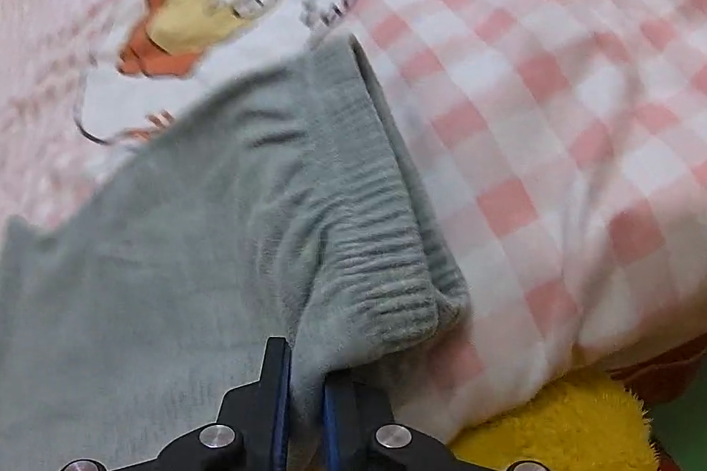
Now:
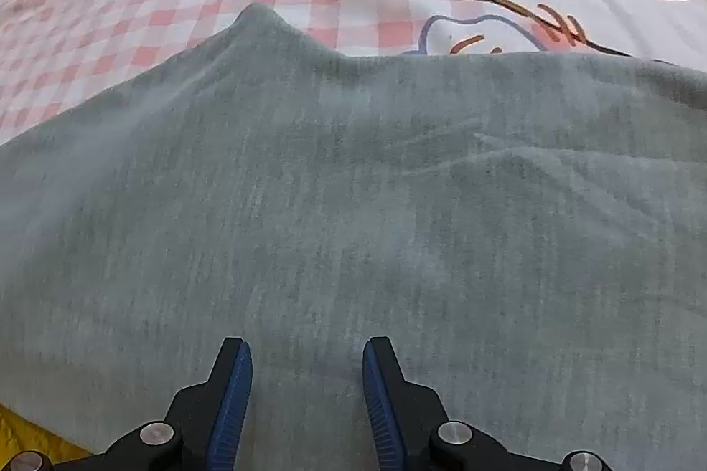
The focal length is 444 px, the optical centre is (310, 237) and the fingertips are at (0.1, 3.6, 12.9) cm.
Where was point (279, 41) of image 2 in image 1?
[22, 239]
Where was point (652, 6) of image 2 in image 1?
[233, 47]
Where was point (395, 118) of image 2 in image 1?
[65, 260]
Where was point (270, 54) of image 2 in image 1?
[19, 250]
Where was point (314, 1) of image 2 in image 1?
[53, 192]
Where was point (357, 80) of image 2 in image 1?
[56, 244]
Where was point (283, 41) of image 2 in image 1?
[24, 238]
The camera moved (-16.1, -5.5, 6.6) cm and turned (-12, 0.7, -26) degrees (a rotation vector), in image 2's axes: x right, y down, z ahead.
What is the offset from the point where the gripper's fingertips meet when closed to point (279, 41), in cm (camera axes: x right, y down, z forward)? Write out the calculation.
Match in image 1: (22, 239)
Lens distortion: too large to triangulate
Depth: about 19.3 cm
Right of the camera: about -1.4 cm
Down from the camera: about -9.2 cm
Offset = (right, down, depth) - fingertips = (-1.4, -9.2, 19.3) - (0.1, 3.6, 12.9) = (-1.5, -12.8, 6.4) cm
Would closing now pinch that exact spot? no
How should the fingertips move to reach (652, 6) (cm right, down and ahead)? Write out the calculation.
Match in image 1: (233, 47)
Lens distortion: too large to triangulate
Depth: about 15.4 cm
Right of the camera: about 17.7 cm
Down from the camera: about -12.0 cm
Offset = (right, down, depth) - fingertips = (17.7, -12.0, 15.4) - (0.1, 3.6, 12.9) = (17.6, -15.6, 2.5) cm
Would closing now pinch that exact spot? no
